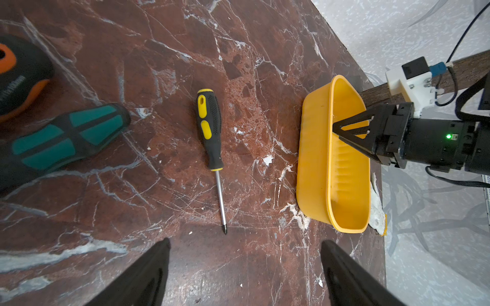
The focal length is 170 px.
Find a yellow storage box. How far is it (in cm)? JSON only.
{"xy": [313, 158], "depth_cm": 27.3}
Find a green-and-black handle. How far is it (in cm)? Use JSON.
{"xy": [66, 138], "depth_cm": 11.0}
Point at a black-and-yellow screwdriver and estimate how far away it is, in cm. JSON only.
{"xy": [210, 132], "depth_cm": 18.5}
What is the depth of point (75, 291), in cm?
12.7
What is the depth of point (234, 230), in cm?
21.5
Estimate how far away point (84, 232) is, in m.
0.132
